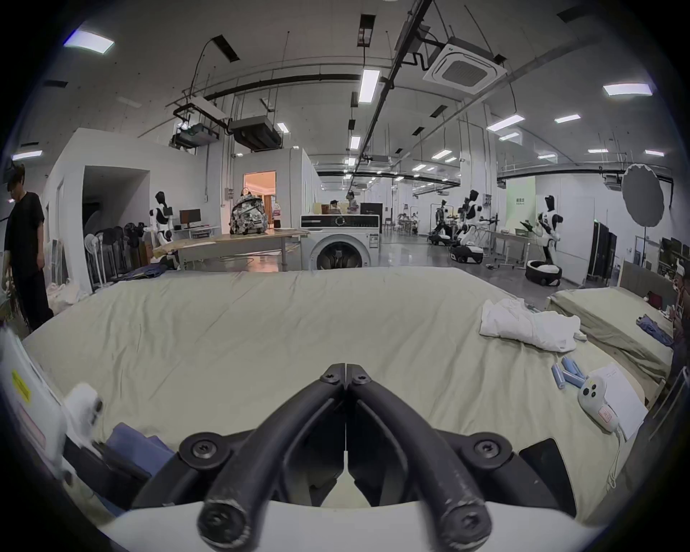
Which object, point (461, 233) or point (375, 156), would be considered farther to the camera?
point (375, 156)

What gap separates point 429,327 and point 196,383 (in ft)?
1.724

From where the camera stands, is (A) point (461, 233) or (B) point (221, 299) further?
(A) point (461, 233)

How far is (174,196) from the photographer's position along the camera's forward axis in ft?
12.817

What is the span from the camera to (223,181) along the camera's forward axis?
5143 mm

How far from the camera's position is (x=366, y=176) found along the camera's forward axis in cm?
730.8

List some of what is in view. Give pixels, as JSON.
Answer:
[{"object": "crumpled white garment", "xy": [526, 324]}]

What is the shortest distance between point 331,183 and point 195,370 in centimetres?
829.6

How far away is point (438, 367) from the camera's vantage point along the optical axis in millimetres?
333

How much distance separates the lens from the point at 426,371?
0.329 m

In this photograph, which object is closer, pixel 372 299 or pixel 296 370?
pixel 296 370

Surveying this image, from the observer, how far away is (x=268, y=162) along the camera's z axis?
5.590 meters

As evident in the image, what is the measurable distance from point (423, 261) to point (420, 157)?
18.496ft

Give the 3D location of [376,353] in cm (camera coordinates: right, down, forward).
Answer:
(6.4, 15.6, 39.2)

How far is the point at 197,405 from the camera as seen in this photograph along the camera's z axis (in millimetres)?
232

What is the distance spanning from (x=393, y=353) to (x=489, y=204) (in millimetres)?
7052

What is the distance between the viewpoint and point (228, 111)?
159.76 inches

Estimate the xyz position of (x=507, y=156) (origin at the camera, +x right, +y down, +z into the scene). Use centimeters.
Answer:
(598.1, -440.8, 505.7)
